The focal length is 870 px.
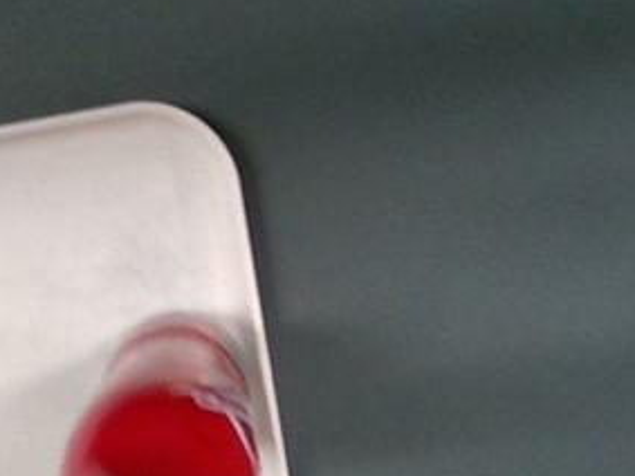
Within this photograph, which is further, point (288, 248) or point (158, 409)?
point (288, 248)

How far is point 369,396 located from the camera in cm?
33.4

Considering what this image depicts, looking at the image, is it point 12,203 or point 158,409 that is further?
point 12,203

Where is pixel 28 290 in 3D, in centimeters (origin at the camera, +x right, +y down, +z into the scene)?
(-10.8, 2.0, 31.1)

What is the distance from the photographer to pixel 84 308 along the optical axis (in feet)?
1.030

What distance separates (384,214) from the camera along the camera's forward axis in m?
0.330

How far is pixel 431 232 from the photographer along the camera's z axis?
0.333 meters

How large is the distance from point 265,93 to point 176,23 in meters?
0.041

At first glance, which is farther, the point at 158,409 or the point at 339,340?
the point at 339,340

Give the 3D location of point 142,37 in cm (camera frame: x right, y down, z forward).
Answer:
(-6.4, -7.4, 31.2)

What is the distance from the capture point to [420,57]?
0.327 meters

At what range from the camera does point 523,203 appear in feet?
1.104

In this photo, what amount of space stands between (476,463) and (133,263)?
15.2cm

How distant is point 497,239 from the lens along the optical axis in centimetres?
33.6

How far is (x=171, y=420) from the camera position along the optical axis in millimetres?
203

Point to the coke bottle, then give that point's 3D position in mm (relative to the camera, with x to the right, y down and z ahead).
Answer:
(162,468), at (-35, 53, 194)

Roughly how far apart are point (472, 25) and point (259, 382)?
0.153 meters

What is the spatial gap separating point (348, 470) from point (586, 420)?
92 millimetres
